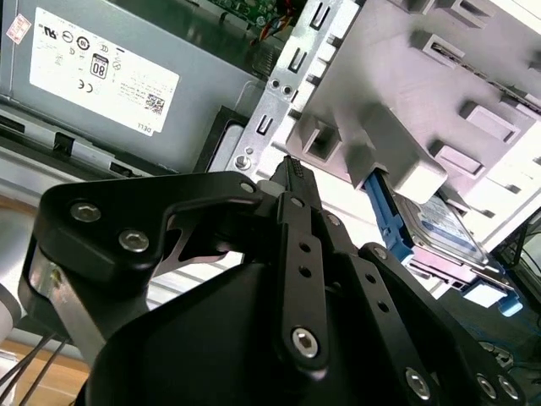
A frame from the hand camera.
**Question:** What's the 3D distance point (357, 101) to the disk at (441, 231)? [m] Roughly is fine.
**Answer:** 0.15

**Question:** Range to point (336, 294)? [m] Roughly is fine.
**Answer:** 0.09

**Question:** From the camera's point of view, is the disk at (441, 231) more than 0.1 m away?
**Answer:** Yes.

